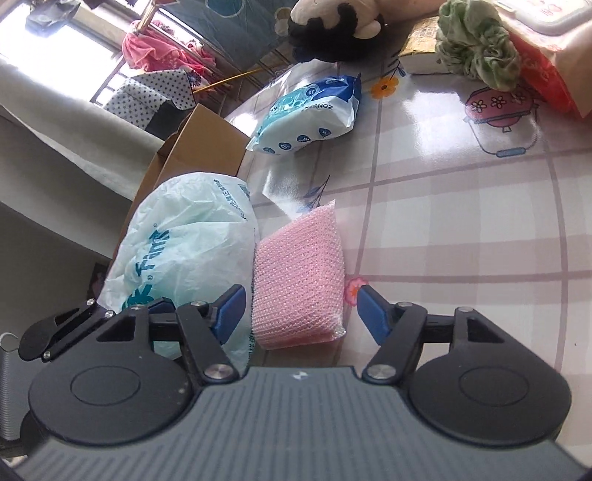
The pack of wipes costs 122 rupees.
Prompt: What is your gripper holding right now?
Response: Nothing; its jaws are open

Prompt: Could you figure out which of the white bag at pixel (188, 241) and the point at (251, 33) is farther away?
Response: The point at (251, 33).

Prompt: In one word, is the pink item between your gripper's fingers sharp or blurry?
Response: Sharp

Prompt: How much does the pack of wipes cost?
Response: 122 rupees

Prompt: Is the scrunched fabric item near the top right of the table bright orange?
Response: No, the scrunched fabric item near the top right is green.

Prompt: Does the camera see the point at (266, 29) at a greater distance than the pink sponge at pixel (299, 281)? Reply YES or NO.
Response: YES.

